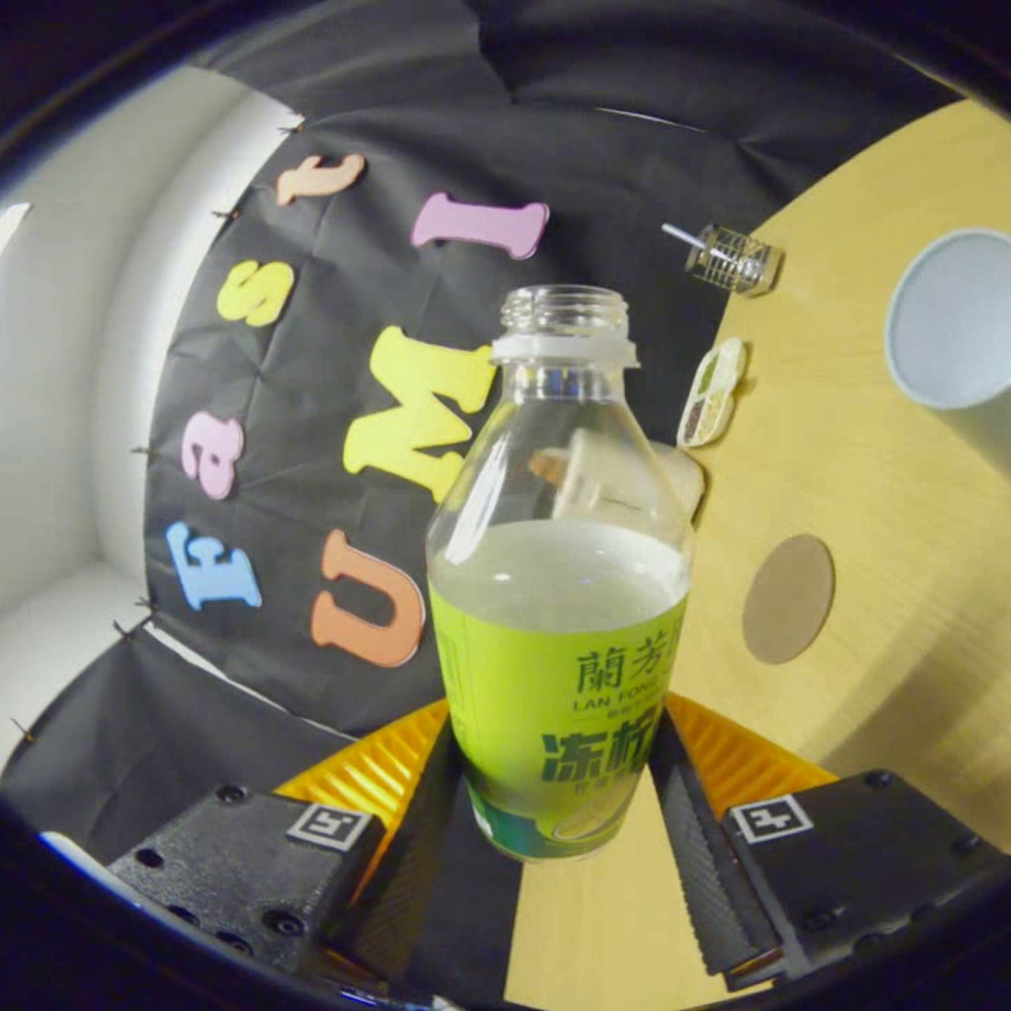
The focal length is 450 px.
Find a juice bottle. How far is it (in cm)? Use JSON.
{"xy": [559, 590], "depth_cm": 7.9}
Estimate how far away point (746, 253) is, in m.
0.45
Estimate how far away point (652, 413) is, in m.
0.79
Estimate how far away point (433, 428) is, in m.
0.85
